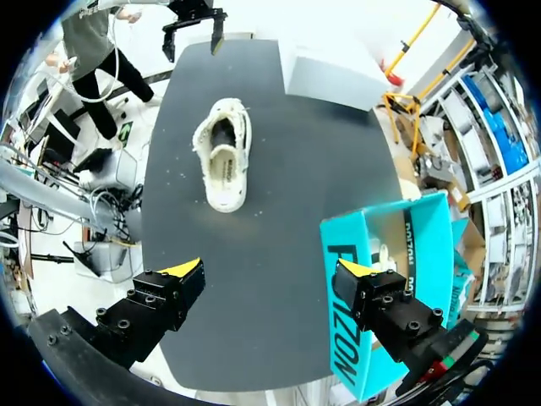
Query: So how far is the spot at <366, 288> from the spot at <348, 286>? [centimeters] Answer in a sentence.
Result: A straight line from the spot at <366, 288> to the spot at <348, 286> would be 1.7 centimetres long.
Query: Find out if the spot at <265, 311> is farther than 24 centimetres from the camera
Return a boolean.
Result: True
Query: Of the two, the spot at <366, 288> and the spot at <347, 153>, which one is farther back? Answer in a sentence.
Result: Of the two, the spot at <366, 288> and the spot at <347, 153>, the farther is the spot at <347, 153>.
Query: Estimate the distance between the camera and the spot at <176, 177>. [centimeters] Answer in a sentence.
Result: The scene depth at the spot at <176, 177> is 35.1 centimetres.
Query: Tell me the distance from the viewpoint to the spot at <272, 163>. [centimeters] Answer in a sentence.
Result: The distance between the lens and the spot at <272, 163> is 38.7 centimetres.
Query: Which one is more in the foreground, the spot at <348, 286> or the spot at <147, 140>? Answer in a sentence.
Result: Of the spot at <348, 286> and the spot at <147, 140>, nearest the camera position is the spot at <348, 286>.
